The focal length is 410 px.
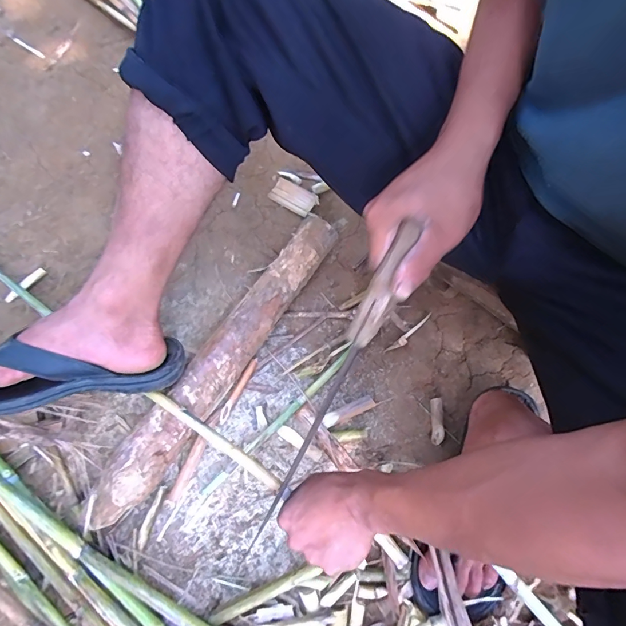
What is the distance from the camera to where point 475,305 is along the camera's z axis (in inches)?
24.96

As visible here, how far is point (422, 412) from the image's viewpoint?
577mm

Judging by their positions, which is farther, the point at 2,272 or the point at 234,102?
the point at 2,272

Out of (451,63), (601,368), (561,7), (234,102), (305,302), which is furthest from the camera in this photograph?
(305,302)

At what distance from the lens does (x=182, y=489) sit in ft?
1.735

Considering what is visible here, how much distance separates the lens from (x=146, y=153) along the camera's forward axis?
1.485ft

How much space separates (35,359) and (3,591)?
25.9 cm

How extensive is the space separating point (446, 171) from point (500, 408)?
31.4cm

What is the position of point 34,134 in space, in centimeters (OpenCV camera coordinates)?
(-53.1, -34.1, 78.8)

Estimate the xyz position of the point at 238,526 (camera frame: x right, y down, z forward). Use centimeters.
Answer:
(-9.3, 26.7, 51.5)

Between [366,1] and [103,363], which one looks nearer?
[366,1]

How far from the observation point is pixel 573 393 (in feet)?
1.273

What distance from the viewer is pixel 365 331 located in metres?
0.341

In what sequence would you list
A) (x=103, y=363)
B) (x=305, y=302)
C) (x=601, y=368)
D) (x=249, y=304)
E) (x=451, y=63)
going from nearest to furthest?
(x=601, y=368) → (x=451, y=63) → (x=103, y=363) → (x=249, y=304) → (x=305, y=302)

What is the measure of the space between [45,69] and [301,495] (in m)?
1.010

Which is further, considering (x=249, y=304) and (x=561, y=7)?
(x=249, y=304)

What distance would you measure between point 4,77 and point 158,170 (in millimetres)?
703

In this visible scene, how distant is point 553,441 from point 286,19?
42.7cm

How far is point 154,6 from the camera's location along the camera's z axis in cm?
41.1

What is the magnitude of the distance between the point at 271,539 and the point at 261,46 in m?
0.547

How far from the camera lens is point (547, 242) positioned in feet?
1.133

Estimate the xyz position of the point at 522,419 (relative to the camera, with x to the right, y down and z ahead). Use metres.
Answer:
(0.226, 0.115, 0.446)

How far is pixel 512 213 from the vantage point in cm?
35.3
